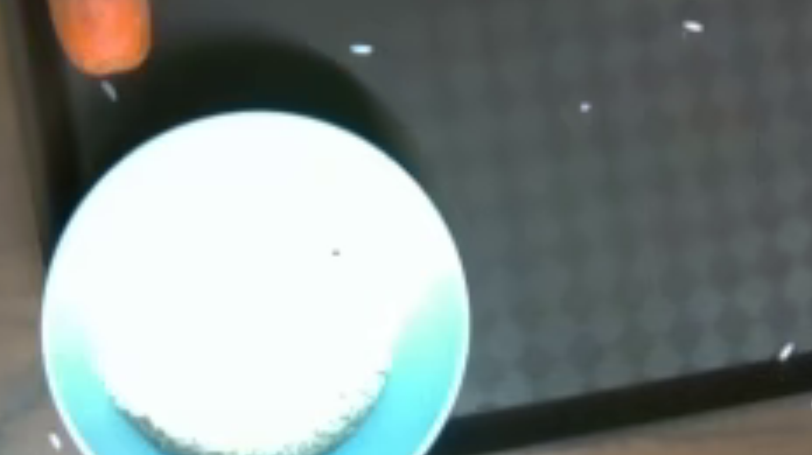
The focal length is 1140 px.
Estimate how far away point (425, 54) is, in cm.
36.8
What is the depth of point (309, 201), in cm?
34.8
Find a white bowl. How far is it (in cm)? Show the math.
Location: (257, 190)
Edge pixels: (43, 323), (467, 323)
Size in the image = 467 − 43 = 424 px
Actual size ≈ 12.0 cm
Depth = focal length × actual size / size in the image = 1140 × 12.0 / 424 = 32.3 cm
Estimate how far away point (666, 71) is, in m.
0.379
